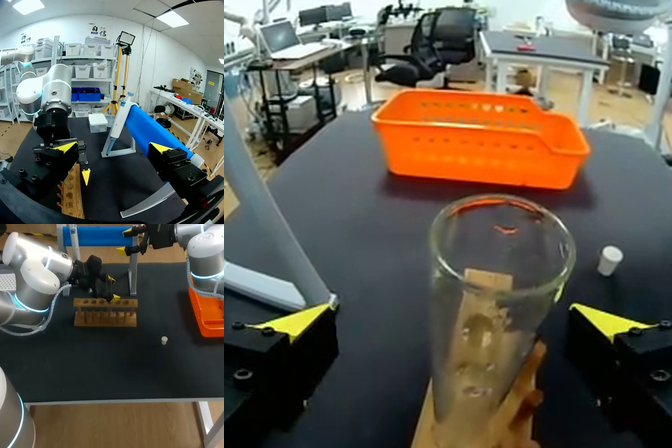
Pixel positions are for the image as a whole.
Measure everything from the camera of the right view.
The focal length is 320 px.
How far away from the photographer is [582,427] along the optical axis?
186 mm

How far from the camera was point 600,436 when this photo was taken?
0.581 feet

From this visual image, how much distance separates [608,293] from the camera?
0.286m

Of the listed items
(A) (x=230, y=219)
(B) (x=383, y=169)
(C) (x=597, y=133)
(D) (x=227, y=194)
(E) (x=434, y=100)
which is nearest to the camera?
(A) (x=230, y=219)

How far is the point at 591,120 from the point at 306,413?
316.7 centimetres

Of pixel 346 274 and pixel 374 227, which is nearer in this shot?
pixel 346 274

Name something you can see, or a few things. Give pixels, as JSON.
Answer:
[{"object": "clear glass test tube", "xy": [495, 267]}]

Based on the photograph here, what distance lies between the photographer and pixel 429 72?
2.132 m

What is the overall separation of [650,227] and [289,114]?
2.527 m

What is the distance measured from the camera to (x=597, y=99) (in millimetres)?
3340

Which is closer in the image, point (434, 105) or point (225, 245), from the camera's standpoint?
point (225, 245)

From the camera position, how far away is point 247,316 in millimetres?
253

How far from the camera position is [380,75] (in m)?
2.118

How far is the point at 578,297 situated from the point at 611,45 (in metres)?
4.605

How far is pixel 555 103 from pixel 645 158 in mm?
2867

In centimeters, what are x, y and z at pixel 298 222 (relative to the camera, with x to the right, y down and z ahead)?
(-18.6, 0.1, 36.5)

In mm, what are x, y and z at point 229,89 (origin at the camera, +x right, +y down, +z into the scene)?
(-3260, -1904, 3569)

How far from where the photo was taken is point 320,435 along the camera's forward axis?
181 millimetres
